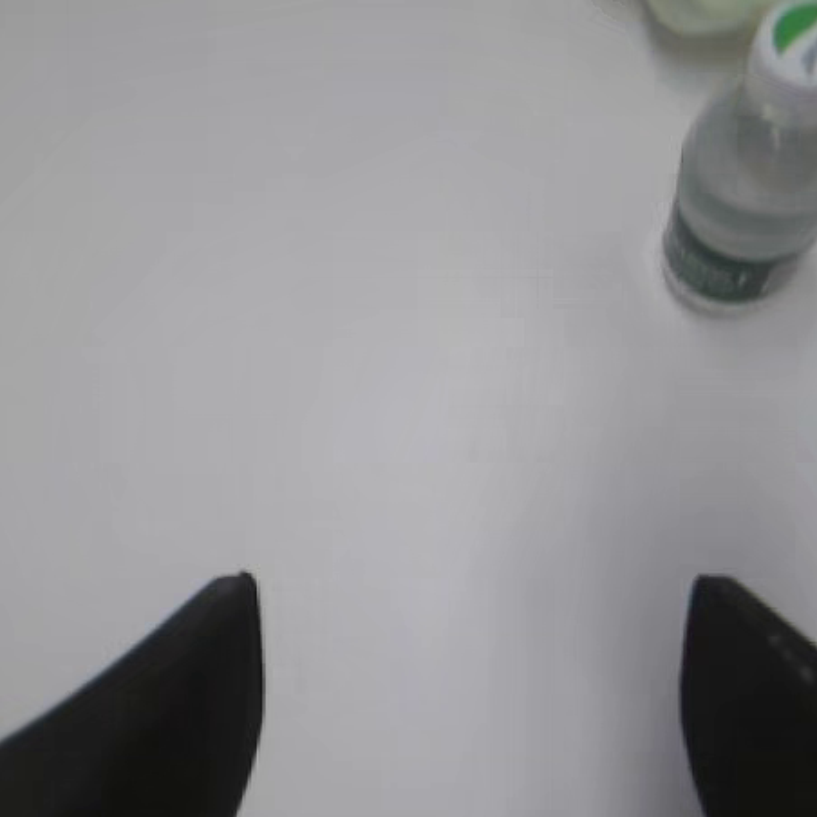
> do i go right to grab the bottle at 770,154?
yes
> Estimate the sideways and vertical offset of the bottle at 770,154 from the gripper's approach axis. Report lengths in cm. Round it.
right: 10 / up: 5
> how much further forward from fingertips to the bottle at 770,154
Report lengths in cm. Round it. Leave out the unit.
19
